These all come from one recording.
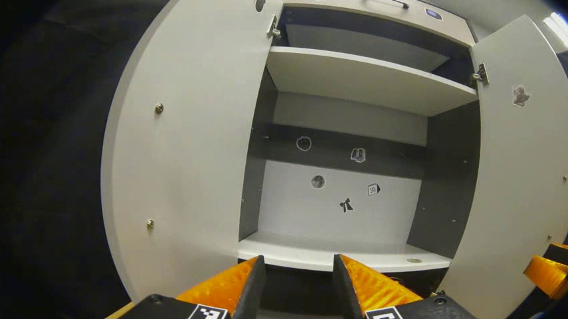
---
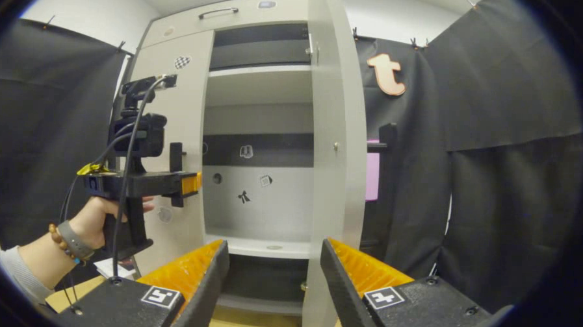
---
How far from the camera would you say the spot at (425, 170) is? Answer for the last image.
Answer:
22.1 inches.
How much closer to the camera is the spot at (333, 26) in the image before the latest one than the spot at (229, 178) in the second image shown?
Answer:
4.8 inches.
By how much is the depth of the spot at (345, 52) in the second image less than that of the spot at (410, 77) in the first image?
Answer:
6.9 inches.
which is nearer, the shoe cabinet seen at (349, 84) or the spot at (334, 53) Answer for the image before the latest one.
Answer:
The spot at (334, 53).
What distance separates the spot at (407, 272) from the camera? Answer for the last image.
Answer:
23.1 inches.
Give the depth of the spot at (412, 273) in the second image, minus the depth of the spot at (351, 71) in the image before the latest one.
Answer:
10.8 inches.
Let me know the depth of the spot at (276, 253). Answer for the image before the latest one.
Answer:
12.5 inches.
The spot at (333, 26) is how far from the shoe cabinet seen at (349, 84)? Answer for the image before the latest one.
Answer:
5.7 inches.
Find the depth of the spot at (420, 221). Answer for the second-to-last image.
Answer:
15.4 inches.
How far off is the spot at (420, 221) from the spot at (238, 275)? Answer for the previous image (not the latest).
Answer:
17.7 inches.
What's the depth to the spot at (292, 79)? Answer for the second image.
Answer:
11.7 inches.
